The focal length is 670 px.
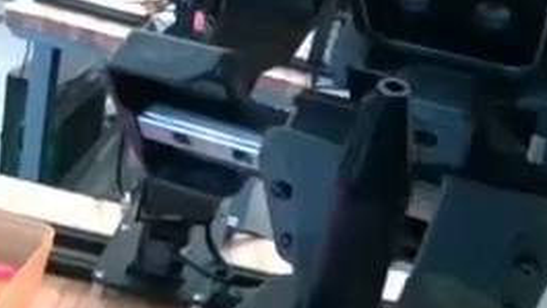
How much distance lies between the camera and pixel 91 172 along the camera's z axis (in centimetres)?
247.5

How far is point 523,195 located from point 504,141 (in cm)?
1.7

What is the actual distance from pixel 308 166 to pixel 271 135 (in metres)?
0.014

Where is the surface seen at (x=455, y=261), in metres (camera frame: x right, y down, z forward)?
(0.046, 0.027, 0.166)

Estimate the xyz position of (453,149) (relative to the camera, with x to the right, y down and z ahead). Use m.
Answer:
(0.047, -0.001, 0.172)

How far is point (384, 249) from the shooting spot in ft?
0.313

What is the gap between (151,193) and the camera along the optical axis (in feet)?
2.334

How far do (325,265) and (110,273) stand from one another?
667mm

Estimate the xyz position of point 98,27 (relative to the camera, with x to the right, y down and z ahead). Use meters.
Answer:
(-0.451, -0.323, 1.772)

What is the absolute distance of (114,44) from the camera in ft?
5.759

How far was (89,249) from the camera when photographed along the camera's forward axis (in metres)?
0.783

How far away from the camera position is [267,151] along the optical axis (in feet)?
0.655

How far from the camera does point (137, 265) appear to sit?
0.739 metres

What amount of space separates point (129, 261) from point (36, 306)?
112 millimetres

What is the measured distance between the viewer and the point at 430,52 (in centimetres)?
17.0

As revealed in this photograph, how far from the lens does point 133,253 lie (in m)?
0.770
